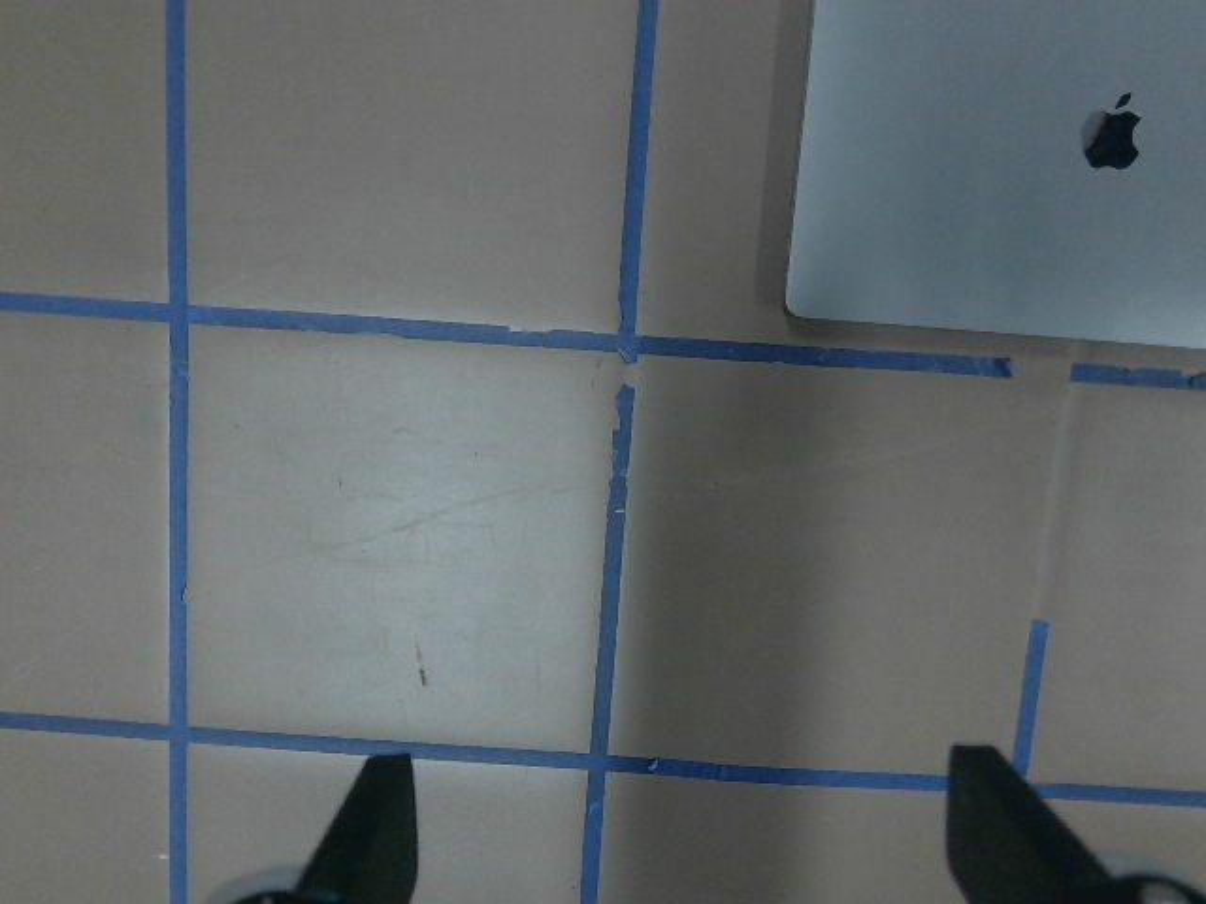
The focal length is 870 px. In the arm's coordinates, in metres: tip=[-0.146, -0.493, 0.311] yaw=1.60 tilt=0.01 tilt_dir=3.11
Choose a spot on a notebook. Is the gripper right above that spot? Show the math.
Notebook: pixel (997, 170)
Spot straight below the gripper: (635, 498)
Error right in the image ~ 0.189 m
Error up in the image ~ 0.169 m
Image right, in the arm's axes = (cos(yaw), sin(yaw)) = (cos(1.60), sin(1.60)) = (-0.029, 1.000)
Image up, in the arm's axes = (-sin(yaw), cos(yaw)) = (-1.000, -0.029)
Move = error right * image right + error up * image up = 0.189 * (-0.029, 1.000) + 0.169 * (-1.000, -0.029) = (-0.174, 0.184) m
Target = tip + move = (-0.146, -0.493) + (-0.174, 0.184) = (-0.320, -0.309) m
Distance to move = sqrt((-0.174)**2 + 0.184**2) = 0.253 m
Lined up (within 0.02 m)? 0.253 >= 0.02, so no
